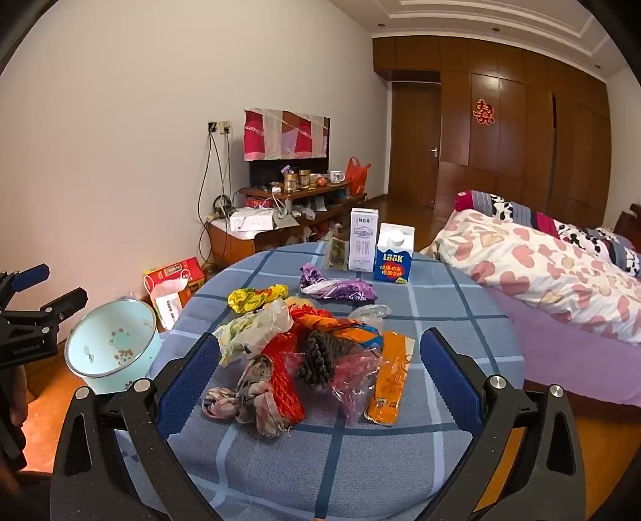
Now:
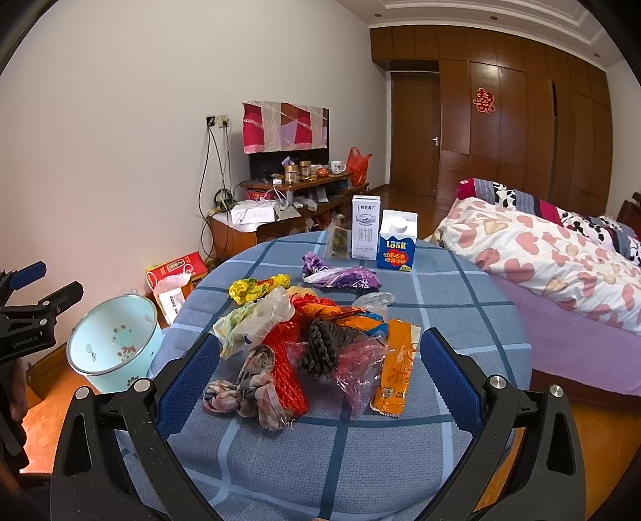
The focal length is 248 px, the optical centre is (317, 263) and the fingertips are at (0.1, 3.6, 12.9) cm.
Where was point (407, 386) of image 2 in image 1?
[401, 397]
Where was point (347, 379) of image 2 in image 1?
[343, 389]
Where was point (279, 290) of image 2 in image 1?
[279, 302]
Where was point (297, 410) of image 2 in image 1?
[294, 417]
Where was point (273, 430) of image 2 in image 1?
[270, 436]
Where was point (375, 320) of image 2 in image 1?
[370, 333]
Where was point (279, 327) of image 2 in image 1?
[277, 338]
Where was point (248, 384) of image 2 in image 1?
[247, 392]
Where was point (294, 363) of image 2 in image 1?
[292, 373]
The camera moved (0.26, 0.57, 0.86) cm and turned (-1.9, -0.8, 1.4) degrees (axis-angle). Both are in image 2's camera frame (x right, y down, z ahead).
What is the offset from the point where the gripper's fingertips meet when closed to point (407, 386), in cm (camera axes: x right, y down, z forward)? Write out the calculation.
Match in image 1: (401, 397)
Lens distortion: too large to triangulate
Depth by eye ≈ 24.6 cm
Right of the camera ≈ 10.4 cm
Down from the camera ≈ 14.2 cm
From the fingertips = (right, down, depth) − fingertips = (10.4, 14.2, 24.6) − (0.1, 3.6, 12.9) = (10.3, 10.6, 11.7) cm
Would the fingertips close on that exact spot? no
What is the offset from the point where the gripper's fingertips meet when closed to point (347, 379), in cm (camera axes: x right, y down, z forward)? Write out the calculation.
Match in image 1: (343, 389)
Lens distortion: too large to triangulate
Depth by eye ≈ 21.8 cm
Right of the camera ≈ 2.9 cm
Down from the camera ≈ 11.2 cm
From the fingertips = (right, down, depth) − fingertips = (2.9, 11.2, 21.8) − (0.1, 3.6, 12.9) = (2.8, 7.6, 8.9) cm
Would the fingertips close on that exact spot? no
